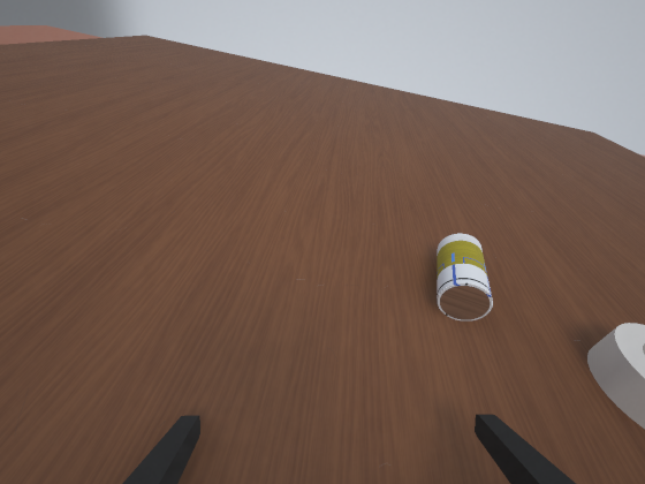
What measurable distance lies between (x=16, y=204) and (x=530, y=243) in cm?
35.7

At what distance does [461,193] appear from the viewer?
0.314m

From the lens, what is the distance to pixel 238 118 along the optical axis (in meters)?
0.375

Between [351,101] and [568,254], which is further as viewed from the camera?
[351,101]

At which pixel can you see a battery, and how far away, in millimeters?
(462, 279), 158 millimeters

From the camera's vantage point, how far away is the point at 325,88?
0.623m

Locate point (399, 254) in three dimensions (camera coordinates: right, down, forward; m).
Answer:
(0.051, 0.008, 0.208)

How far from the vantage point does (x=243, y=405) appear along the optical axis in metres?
0.112

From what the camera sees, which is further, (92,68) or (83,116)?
(92,68)

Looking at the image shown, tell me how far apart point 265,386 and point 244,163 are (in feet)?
0.685

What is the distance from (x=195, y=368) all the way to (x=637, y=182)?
0.637 m

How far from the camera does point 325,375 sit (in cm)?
12.8

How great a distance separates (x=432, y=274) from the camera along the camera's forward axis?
0.197 m

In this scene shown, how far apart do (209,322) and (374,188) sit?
7.77 inches

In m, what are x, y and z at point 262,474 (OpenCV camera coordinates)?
(-0.019, 0.074, 0.096)

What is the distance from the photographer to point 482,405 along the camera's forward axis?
13.1 centimetres

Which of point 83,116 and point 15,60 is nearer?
point 83,116

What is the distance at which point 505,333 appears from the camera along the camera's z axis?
0.550 feet
